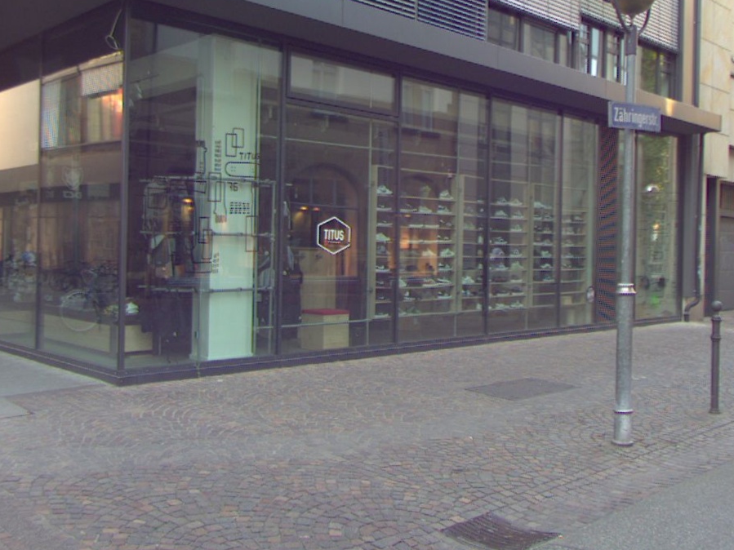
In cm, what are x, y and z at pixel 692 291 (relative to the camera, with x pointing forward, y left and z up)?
(1743, -687, -34)

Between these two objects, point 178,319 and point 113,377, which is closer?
point 113,377

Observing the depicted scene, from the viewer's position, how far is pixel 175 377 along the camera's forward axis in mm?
8396

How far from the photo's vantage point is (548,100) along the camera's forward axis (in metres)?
13.9

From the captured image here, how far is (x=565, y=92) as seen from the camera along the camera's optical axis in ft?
44.0

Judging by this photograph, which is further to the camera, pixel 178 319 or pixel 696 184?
pixel 696 184

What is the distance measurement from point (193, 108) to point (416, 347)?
4.24 meters

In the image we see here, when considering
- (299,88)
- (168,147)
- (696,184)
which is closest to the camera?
(299,88)

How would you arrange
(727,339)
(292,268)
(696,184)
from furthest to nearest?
(696,184), (727,339), (292,268)

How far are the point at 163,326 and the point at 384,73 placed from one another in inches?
184

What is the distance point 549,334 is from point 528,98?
3886 mm

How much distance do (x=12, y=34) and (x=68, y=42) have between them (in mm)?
724

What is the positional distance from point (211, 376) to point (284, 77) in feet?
11.7

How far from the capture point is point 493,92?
43.2ft

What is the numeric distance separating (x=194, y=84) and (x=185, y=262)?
2.06 metres

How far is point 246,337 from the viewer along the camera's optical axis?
9.79 metres

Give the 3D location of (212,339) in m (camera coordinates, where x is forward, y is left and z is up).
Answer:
(9.43, 1.82, -0.72)

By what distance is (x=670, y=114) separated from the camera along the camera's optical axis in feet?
51.1

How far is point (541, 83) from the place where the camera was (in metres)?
12.6

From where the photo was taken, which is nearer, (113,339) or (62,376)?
(62,376)

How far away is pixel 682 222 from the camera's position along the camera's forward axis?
56.7 feet

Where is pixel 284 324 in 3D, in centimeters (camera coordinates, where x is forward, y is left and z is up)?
(1049, 109, -61)

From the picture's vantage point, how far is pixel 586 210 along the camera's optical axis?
48.8 ft
